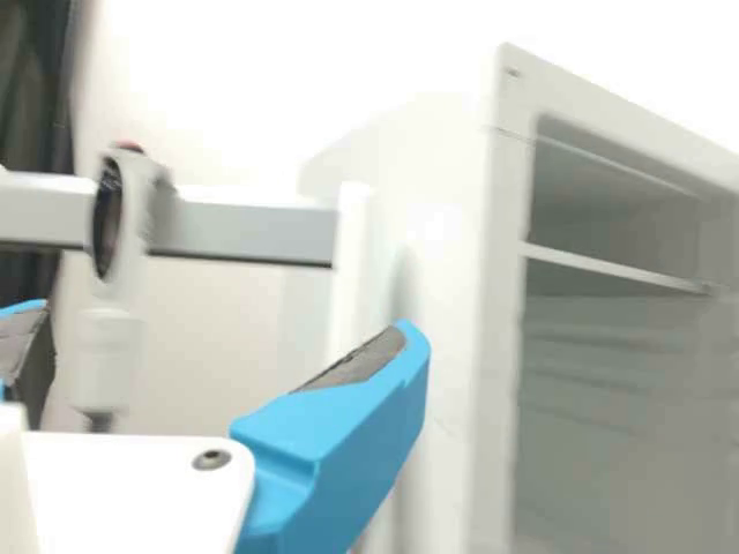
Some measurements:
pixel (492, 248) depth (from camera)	30.6 cm
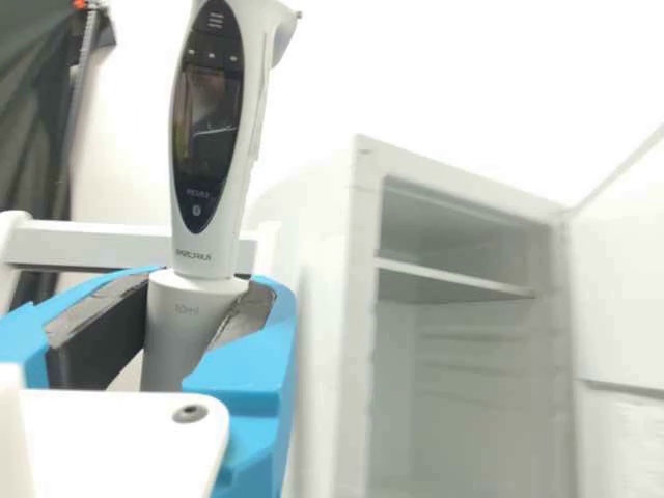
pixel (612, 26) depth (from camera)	57.4 cm
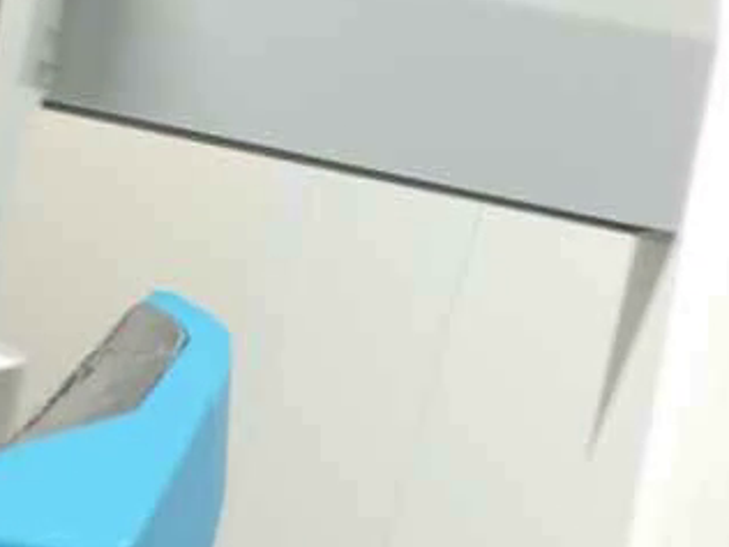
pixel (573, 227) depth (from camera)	30.0 cm
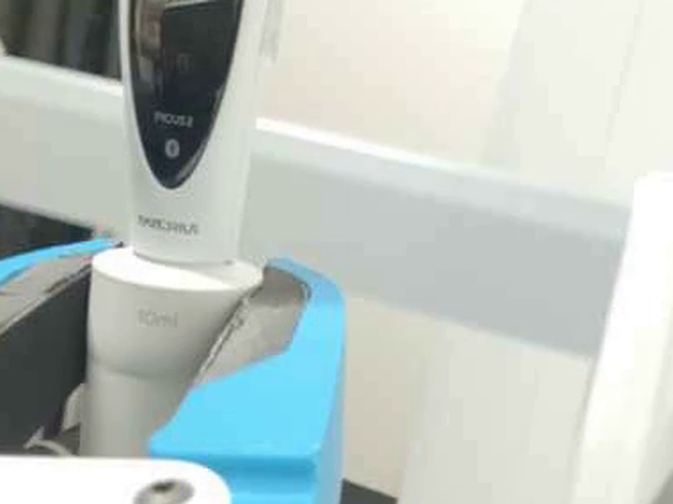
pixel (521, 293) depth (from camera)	24.0 cm
